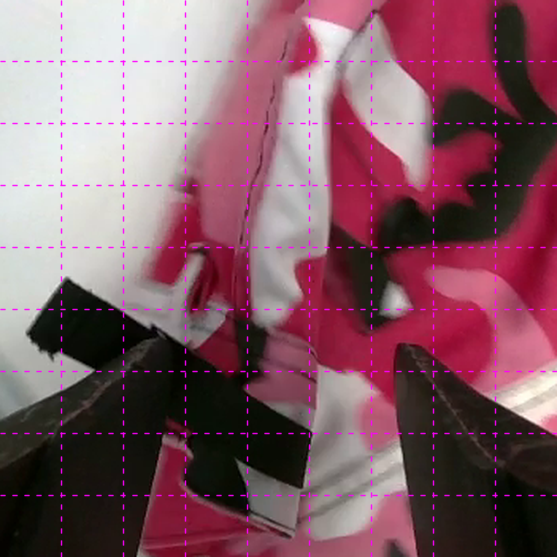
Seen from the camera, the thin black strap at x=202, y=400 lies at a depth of 15.0 cm.
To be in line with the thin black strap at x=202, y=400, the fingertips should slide 1.9 cm to the left.
